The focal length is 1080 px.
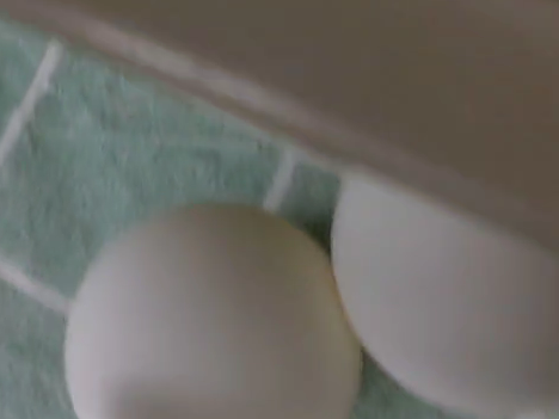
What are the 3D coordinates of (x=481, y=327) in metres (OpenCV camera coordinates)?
(0.025, 0.015, 0.134)

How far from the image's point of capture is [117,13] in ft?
0.33

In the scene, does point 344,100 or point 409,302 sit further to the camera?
point 409,302

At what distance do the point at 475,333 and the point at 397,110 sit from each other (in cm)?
5.3

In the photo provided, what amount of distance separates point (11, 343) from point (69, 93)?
5.0cm

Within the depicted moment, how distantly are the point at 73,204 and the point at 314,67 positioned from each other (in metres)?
0.12

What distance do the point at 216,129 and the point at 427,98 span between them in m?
0.11

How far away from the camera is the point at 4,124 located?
0.21 metres

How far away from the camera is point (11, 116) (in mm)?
215

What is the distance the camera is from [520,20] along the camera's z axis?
8.6 centimetres

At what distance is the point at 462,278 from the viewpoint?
133 millimetres

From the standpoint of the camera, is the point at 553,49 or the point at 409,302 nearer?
the point at 553,49

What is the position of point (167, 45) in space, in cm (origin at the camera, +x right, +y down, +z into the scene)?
(-1.0, -1.5, 9.7)

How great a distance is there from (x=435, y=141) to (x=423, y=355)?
5.5cm

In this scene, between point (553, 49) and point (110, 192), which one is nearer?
point (553, 49)

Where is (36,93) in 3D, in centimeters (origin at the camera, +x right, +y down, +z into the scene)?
(-4.8, -2.3, 21.3)

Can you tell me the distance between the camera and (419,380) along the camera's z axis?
0.14 meters

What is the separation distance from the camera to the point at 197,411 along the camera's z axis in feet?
0.48

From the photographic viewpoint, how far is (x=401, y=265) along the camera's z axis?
13.5cm

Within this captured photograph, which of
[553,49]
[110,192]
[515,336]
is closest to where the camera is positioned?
[553,49]

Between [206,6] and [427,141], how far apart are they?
24mm

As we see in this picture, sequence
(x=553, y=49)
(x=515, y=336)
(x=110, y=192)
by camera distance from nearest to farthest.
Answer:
(x=553, y=49)
(x=515, y=336)
(x=110, y=192)

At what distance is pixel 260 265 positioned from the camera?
15.1 cm
